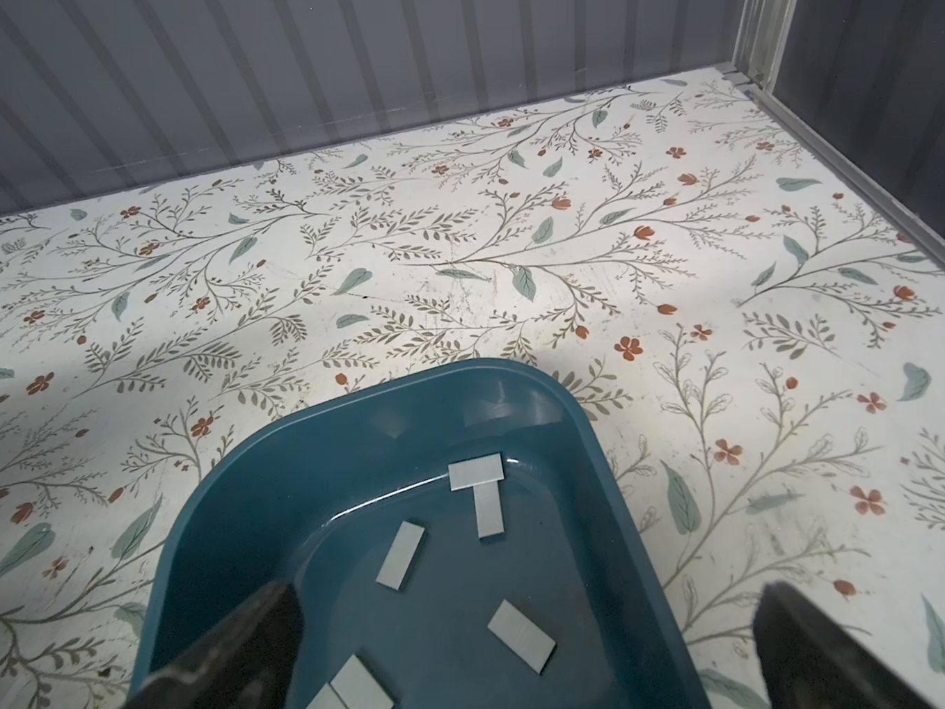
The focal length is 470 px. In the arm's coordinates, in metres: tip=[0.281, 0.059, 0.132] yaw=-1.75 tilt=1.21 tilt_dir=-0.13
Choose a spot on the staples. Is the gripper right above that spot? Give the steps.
Staples: pixel (520, 634)
Where the gripper would land: (557, 698)
Gap right in the image: about -0.014 m
Gap up in the image: about 0.020 m
Image right, in the arm's axes = (cos(yaw), sin(yaw)) = (cos(-1.75), sin(-1.75)) = (-0.178, -0.984)
Image up, in the arm's axes = (-sin(yaw), cos(yaw)) = (0.984, -0.178)
Move = gap right * image right + gap up * image up = -0.014 * (-0.178, -0.984) + 0.020 * (0.984, -0.178) = (0.022, 0.010) m
Target = tip + move = (0.281, 0.059) + (0.022, 0.010) = (0.303, 0.069) m
Length of the move = sqrt(0.022^2 + 0.010^2) = 0.024 m
Lined up (within 0.02 m)? 0.024 >= 0.02, so no
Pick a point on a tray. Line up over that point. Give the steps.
Tray: pixel (355, 455)
Where the gripper would land: (557, 698)
Gap right in the image: about -0.088 m
Gap up in the image: about 0.085 m
Image right, in the arm's axes = (cos(yaw), sin(yaw)) = (cos(-1.75), sin(-1.75)) = (-0.178, -0.984)
Image up, in the arm's axes = (-sin(yaw), cos(yaw)) = (0.984, -0.178)
Move = gap right * image right + gap up * image up = -0.088 * (-0.178, -0.984) + 0.085 * (0.984, -0.178) = (0.099, 0.071) m
Target = tip + move = (0.281, 0.059) + (0.099, 0.071) = (0.380, 0.130) m
Length of the move = sqrt(0.099^2 + 0.071^2) = 0.122 m
Already lined up (within 0.02 m)? 0.122 >= 0.02, so no
